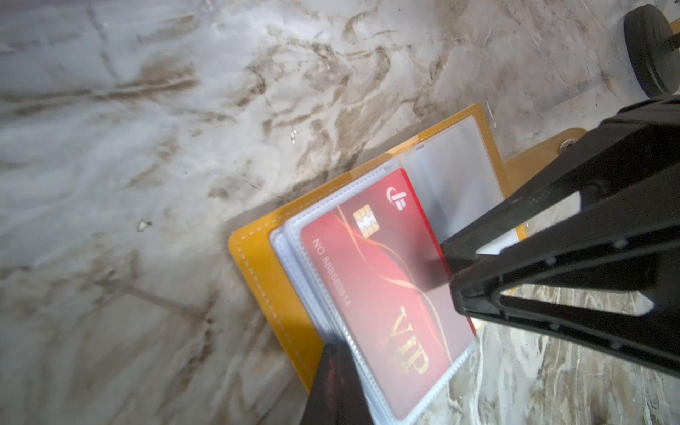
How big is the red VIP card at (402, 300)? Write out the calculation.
True size: about 8.4 cm
Endpoints: (350, 199), (442, 376)
Apparent size = sqrt((442 - 350)^2 + (376 - 199)^2) = 199 px
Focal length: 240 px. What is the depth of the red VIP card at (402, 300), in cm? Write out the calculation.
Depth = focal length * true size / apparent size = 240 * 8.4 / 199 = 10.1 cm
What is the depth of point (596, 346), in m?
0.080
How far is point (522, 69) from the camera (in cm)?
18.9
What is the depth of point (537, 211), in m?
0.098
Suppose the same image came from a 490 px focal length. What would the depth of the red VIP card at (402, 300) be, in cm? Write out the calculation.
Depth = focal length * true size / apparent size = 490 * 8.4 / 199 = 20.7 cm
